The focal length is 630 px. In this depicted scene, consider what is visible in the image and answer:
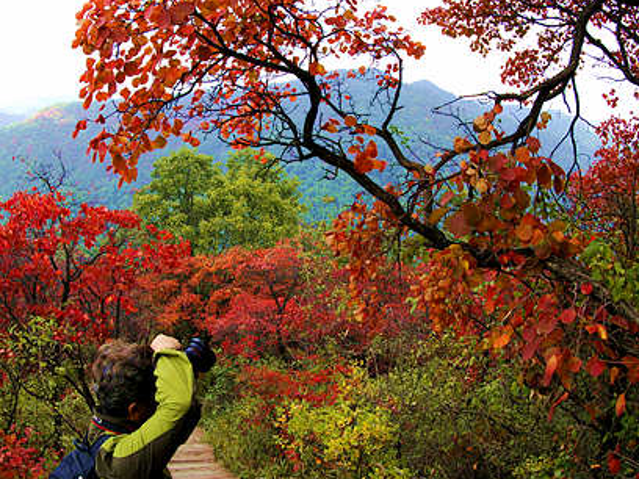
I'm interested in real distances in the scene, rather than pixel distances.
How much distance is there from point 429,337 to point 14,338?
3.87 meters

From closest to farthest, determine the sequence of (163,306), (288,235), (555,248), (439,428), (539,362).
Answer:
1. (555,248)
2. (539,362)
3. (439,428)
4. (163,306)
5. (288,235)

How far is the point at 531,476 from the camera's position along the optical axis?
14.9ft

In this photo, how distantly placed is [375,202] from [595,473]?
262 cm

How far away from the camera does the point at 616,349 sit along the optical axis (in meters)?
2.40

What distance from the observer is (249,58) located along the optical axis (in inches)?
89.9

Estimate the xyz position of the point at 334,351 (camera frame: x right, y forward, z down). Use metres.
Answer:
(0.18, 8.68, 1.52)

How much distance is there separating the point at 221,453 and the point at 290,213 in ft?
35.1

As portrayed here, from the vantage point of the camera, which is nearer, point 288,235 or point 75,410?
point 75,410

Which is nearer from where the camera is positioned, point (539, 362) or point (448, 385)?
point (539, 362)

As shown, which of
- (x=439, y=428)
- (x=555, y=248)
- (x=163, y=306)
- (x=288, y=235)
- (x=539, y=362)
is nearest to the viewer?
(x=555, y=248)

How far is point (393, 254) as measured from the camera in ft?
8.75

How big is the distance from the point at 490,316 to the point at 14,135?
69632 mm

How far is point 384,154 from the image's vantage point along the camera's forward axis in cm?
266

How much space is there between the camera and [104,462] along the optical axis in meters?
2.10

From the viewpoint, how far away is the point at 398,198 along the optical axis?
2.45 metres

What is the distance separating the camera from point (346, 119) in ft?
7.87

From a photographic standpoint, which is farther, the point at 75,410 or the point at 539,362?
the point at 75,410

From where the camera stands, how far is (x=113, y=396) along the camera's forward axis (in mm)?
2178

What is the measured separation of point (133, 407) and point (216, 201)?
47.7ft

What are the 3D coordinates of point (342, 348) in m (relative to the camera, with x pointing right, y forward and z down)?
(0.30, 8.99, 1.53)

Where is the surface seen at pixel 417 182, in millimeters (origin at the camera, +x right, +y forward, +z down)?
(350, 2351, -209)

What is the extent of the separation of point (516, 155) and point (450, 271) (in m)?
0.55
